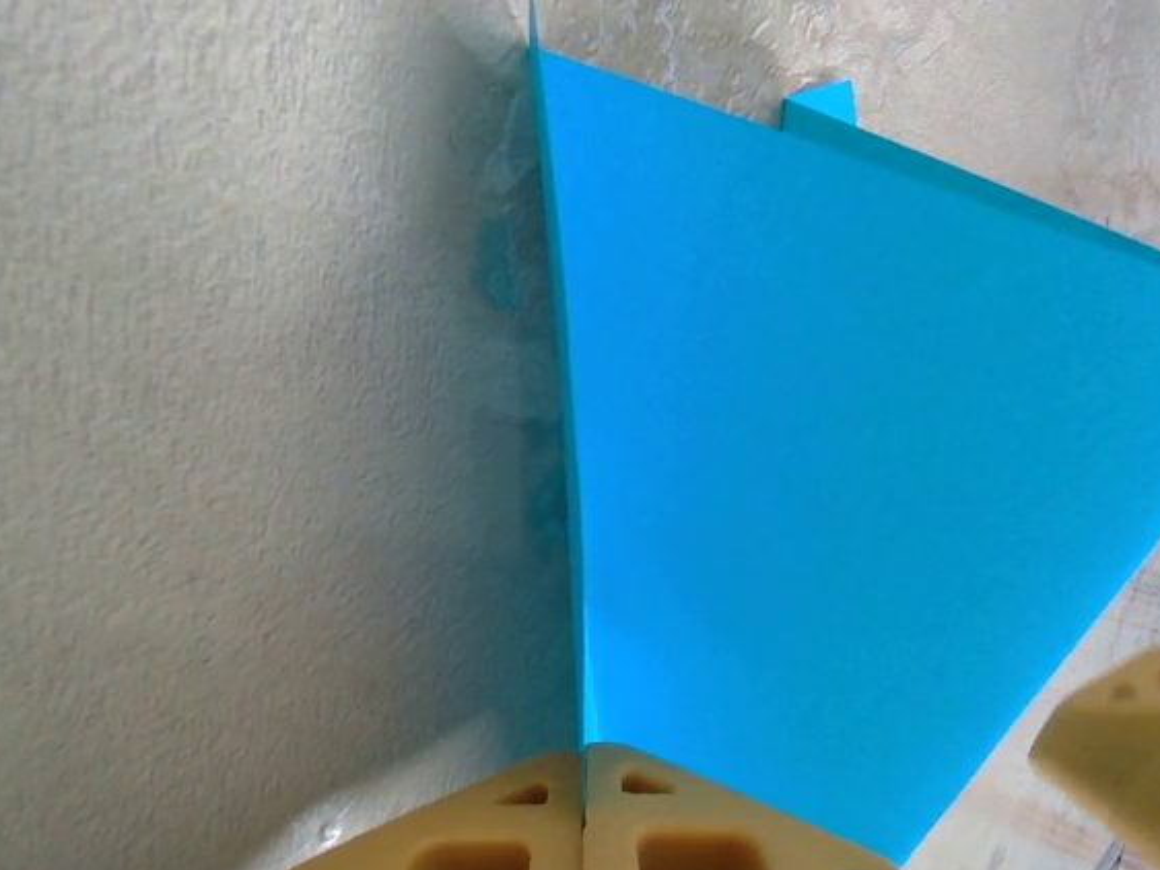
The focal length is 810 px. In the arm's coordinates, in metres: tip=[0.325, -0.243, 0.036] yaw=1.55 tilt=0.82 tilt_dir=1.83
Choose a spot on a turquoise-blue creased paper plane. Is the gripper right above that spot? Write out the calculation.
Turquoise-blue creased paper plane: pixel (895, 407)
Where the gripper would land: (474, 721)
Gap right in the image ~ 0.048 m
Gap up in the image ~ 0.040 m
Image right, in the arm's axes = (cos(yaw), sin(yaw)) = (cos(1.55), sin(1.55)) = (0.021, 1.000)
Image up, in the arm's axes = (-sin(yaw), cos(yaw)) = (-1.000, 0.021)
Move = gap right * image right + gap up * image up = 0.048 * (0.021, 1.000) + 0.040 * (-1.000, 0.021) = (-0.039, 0.049) m
New position = tip + move = (0.325, -0.243) + (-0.039, 0.049) = (0.286, -0.194) m
Length of the move = sqrt((-0.039)**2 + 0.049**2) = 0.063 m
Lined up (within 0.02 m)? 0.063 >= 0.02, so no
